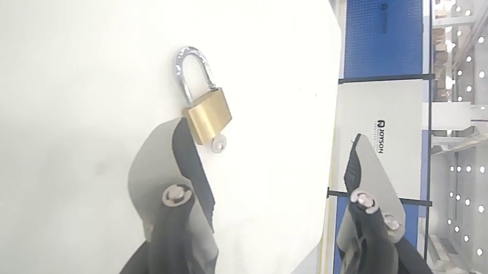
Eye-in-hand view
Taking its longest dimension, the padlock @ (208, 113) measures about 9.8 cm.
